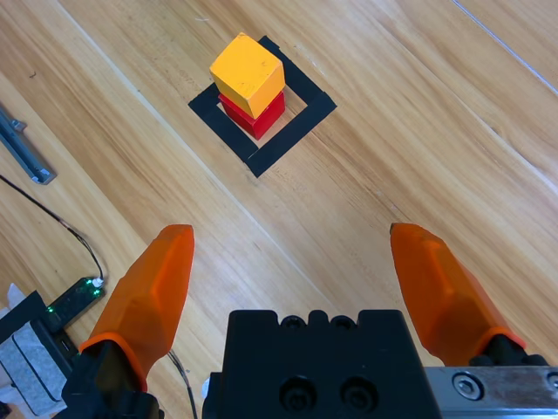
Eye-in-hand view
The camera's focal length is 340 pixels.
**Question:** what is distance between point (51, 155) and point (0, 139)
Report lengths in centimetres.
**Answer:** 4.5 centimetres

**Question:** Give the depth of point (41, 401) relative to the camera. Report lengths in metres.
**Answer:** 0.292 metres

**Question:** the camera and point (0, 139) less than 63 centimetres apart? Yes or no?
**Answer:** yes

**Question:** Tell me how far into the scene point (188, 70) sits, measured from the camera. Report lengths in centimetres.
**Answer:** 33.7 centimetres

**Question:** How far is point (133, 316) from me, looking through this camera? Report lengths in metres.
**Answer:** 0.094 metres

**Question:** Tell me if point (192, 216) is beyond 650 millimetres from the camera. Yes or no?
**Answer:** no

